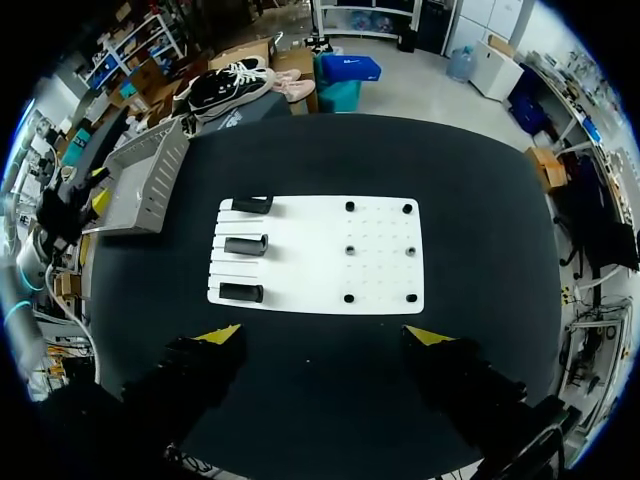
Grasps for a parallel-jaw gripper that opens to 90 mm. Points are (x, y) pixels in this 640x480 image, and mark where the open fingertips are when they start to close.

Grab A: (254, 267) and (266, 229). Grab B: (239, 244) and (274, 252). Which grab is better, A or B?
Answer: A

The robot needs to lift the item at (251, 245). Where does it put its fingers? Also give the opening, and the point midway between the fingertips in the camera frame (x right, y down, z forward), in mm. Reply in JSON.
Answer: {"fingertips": [[249, 264], [253, 233]], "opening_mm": 43, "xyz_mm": [-98, -3, 273]}

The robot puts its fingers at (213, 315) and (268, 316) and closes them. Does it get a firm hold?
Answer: No

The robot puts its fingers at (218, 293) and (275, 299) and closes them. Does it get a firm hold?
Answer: Yes

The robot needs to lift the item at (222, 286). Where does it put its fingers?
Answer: [[244, 307], [245, 276]]

